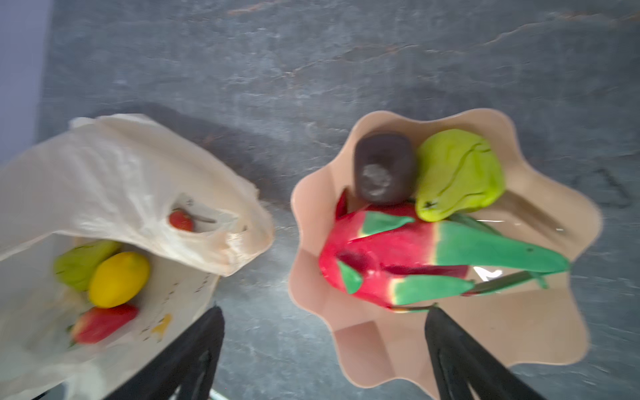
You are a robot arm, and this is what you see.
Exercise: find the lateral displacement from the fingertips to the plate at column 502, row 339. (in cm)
Right: 16.3 cm
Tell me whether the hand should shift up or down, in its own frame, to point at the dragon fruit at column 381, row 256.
Down
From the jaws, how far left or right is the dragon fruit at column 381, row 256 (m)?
Right: 0.046 m
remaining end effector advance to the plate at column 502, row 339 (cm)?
6.1 cm
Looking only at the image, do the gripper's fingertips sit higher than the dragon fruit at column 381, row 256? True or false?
False
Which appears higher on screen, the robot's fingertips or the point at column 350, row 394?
The robot's fingertips
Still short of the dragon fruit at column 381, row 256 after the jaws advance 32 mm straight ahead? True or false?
True
